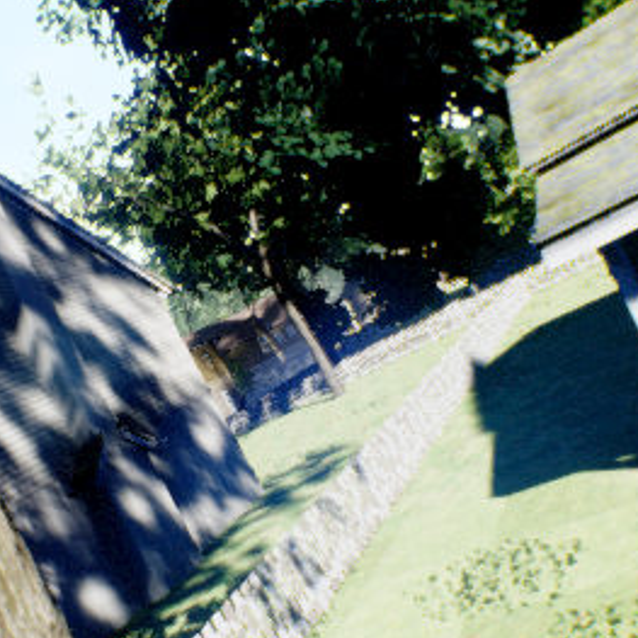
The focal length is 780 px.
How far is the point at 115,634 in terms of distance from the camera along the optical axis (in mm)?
15849

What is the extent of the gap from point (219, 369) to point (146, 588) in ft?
189

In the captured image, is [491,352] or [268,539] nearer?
[268,539]

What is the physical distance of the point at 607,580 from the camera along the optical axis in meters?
8.74

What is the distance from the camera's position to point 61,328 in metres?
18.2

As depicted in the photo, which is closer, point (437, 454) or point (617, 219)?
point (617, 219)

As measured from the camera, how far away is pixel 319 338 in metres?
48.9

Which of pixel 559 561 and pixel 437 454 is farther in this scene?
pixel 437 454

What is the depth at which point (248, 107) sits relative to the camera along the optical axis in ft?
126

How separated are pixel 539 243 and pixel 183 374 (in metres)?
14.8

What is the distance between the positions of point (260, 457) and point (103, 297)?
1302 cm

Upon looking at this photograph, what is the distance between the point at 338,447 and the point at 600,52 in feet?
44.0

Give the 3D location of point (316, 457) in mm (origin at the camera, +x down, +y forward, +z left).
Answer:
(4568, 25330, 228)

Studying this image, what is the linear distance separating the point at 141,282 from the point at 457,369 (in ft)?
31.7

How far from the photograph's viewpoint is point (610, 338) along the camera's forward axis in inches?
834

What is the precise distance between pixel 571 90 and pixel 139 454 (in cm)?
1205

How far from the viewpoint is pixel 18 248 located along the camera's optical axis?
59.8 ft

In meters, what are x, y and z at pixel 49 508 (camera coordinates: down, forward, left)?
(4.17, 16.05, 5.94)

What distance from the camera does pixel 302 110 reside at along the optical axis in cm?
3913

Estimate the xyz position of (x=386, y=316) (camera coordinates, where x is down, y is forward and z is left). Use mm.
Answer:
(38, 59937, -4594)

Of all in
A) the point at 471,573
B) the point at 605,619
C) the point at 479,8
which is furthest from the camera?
the point at 479,8

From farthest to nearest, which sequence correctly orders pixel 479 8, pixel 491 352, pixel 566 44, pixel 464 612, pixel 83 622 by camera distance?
pixel 479 8
pixel 491 352
pixel 566 44
pixel 83 622
pixel 464 612

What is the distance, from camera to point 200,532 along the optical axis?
66.2 feet
